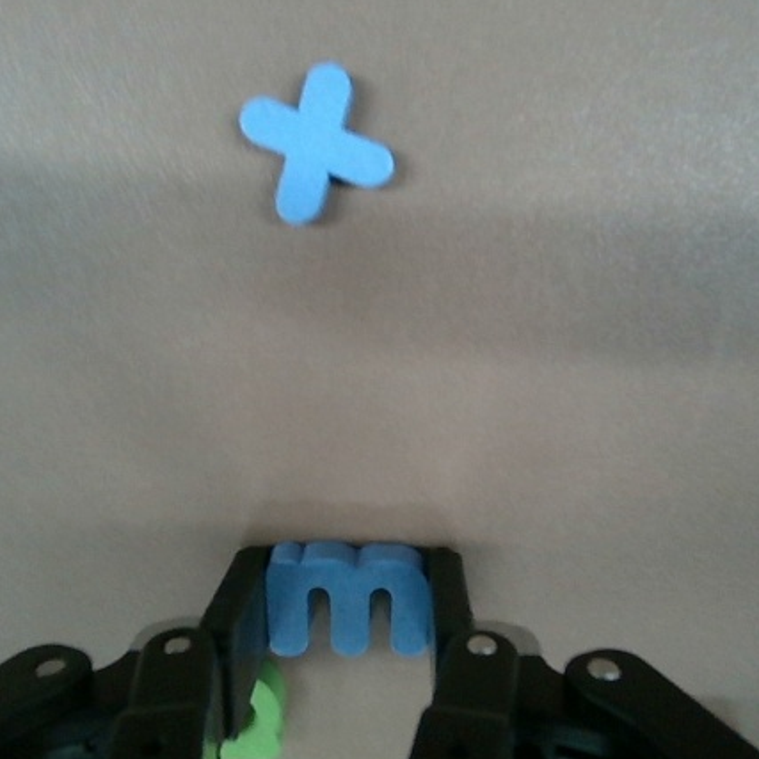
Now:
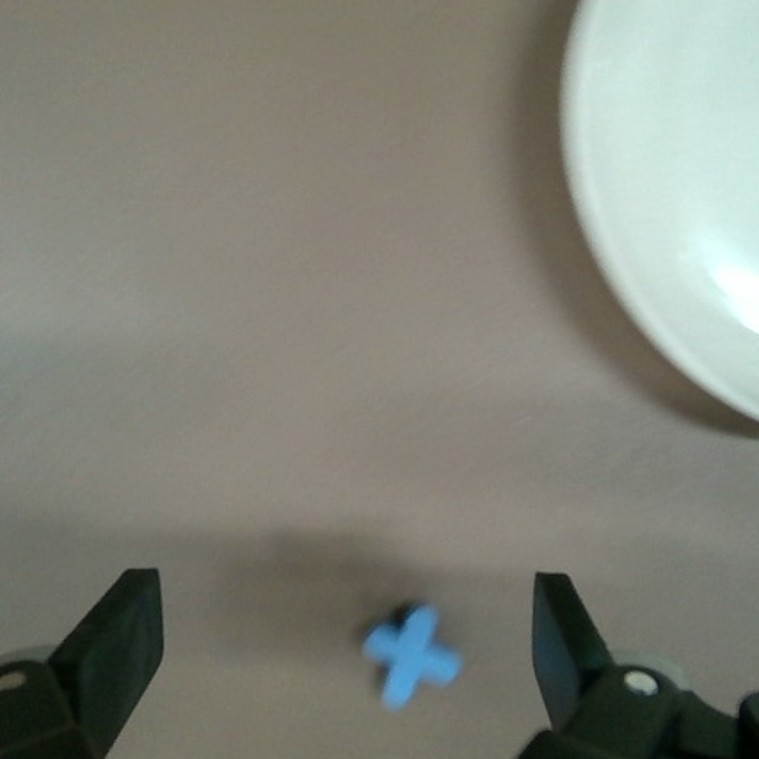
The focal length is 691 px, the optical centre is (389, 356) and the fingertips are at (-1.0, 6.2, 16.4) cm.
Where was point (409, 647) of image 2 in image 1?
[312, 132]
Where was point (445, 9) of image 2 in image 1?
out of view
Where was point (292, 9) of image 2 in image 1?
out of view
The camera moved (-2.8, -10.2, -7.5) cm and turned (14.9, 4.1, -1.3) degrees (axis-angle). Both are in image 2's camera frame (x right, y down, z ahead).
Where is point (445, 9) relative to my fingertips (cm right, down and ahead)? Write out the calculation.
Same point in image 1: out of view, so can't triangulate
Depth: about 23.0 cm
Right of the camera = (x - centre x) * depth / focal length = (445 - 389) * 23.0 / 691 = 1.9 cm
Down from the camera = (y - centre y) * depth / focal length = (9 - 356) * 23.0 / 691 = -11.5 cm
From the fingertips = (right, down, depth) - fingertips = (1.9, -11.5, 23.0) - (-1.0, 6.2, 16.4) = (2.9, -17.7, 6.6) cm
Is that point where the fingertips would close? no
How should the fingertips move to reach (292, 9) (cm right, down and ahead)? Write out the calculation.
Same point in image 1: out of view, so can't triangulate
Depth: about 22.6 cm
Right of the camera = (x - centre x) * depth / focal length = (292 - 389) * 22.6 / 691 = -3.2 cm
Down from the camera = (y - centre y) * depth / focal length = (9 - 356) * 22.6 / 691 = -11.3 cm
From the fingertips = (right, down, depth) - fingertips = (-3.2, -11.3, 22.6) - (-1.0, 6.2, 16.4) = (-2.2, -17.5, 6.2) cm
Is that point where the fingertips would close? no
